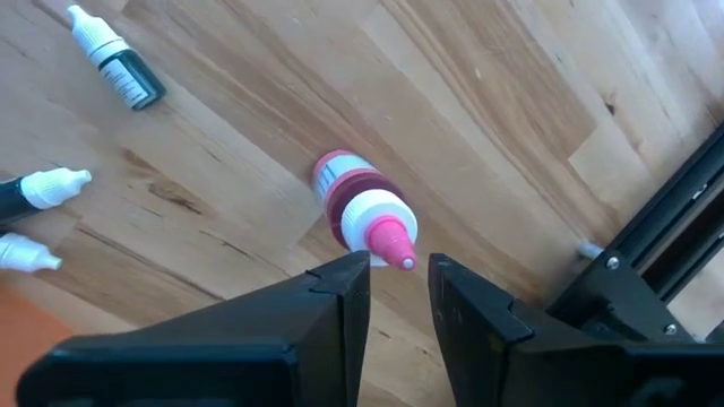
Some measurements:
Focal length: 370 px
Which is nearer to us in this shot, the point at [337, 180] or the upright pink-capped bottle located at [362, 209]?
The upright pink-capped bottle located at [362, 209].
Give me the depth of the point at [520, 97]. Answer in m.
0.24 meters.
I'm checking: the point at [694, 41] further than 0.4 meters from the camera?
No.
farther from camera: the point at [319, 234] or the point at [593, 280]?
The point at [593, 280].
Need depth of the point at [652, 43] from the camera. Answer in m.
0.25 meters.
